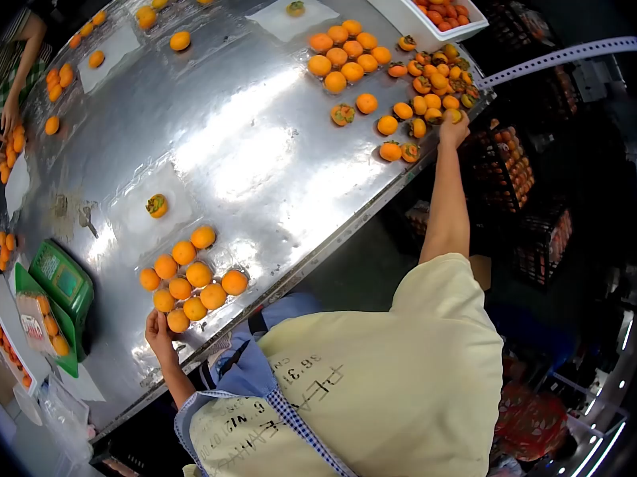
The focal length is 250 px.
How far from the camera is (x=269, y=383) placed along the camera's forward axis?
21.5 centimetres

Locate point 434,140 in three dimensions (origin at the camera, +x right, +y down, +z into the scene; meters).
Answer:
(0.295, -0.249, 0.541)

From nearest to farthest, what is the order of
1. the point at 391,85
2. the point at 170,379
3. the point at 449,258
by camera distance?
the point at 449,258 < the point at 170,379 < the point at 391,85

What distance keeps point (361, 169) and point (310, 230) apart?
0.570 ft

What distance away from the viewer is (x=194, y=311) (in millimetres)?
433

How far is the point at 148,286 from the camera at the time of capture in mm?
407

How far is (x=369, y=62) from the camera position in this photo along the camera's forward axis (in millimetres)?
455

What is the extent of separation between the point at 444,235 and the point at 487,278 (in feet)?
4.57

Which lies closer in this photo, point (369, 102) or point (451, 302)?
point (451, 302)

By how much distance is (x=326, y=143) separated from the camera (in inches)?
19.50

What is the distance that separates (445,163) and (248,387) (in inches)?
19.01

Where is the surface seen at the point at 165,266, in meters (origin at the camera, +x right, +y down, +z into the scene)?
(-0.307, 0.058, 0.421)

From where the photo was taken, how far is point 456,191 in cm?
37.9

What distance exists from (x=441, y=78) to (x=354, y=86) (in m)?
0.23

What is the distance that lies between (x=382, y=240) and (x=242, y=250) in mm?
1096

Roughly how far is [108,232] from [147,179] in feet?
0.53

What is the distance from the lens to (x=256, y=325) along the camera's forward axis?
1.339ft

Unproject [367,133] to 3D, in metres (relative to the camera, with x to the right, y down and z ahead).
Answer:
(0.110, -0.237, 0.511)

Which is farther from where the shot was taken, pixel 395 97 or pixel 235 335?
pixel 395 97

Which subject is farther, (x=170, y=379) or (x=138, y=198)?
(x=138, y=198)

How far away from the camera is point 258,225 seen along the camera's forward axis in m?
0.48

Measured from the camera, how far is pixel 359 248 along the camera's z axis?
4.528ft

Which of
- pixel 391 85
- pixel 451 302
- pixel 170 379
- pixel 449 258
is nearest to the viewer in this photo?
pixel 451 302
